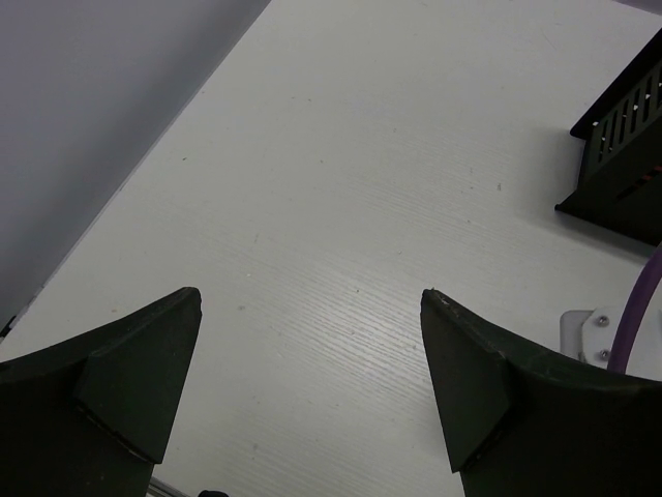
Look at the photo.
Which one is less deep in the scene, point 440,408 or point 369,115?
point 440,408
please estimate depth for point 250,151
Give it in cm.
39.7
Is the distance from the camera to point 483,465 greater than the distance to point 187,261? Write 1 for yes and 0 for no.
0
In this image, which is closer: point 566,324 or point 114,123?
point 566,324
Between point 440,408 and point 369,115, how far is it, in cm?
35.5
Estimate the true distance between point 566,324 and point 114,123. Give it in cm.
41.4
